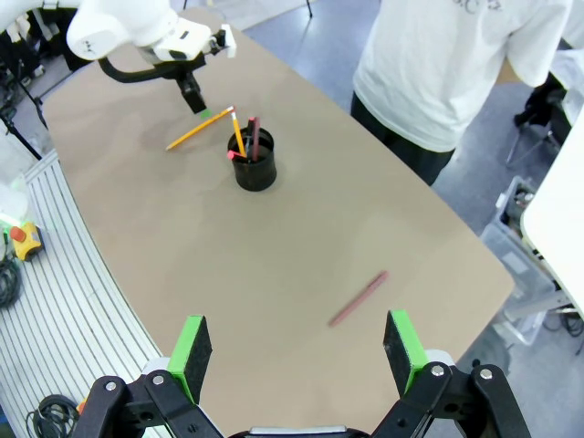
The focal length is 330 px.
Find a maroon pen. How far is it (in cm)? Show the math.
Location: (358, 298)
Edges: (331, 326), (387, 272)
Apparent size = √((387 - 331)² + (326 - 272)²) = 78 px
True size ≈ 13.9 cm
Depth = focal length · true size / apparent size = 330 · 13.9 / 78 = 58.8 cm
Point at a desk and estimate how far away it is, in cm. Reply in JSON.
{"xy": [274, 236], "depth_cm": 60.7}
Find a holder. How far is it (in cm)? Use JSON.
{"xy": [255, 169], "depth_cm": 57.1}
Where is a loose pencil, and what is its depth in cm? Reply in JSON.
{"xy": [199, 128], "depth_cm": 69.4}
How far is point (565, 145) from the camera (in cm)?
70.2
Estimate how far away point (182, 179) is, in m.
0.654
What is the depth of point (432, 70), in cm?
62.3
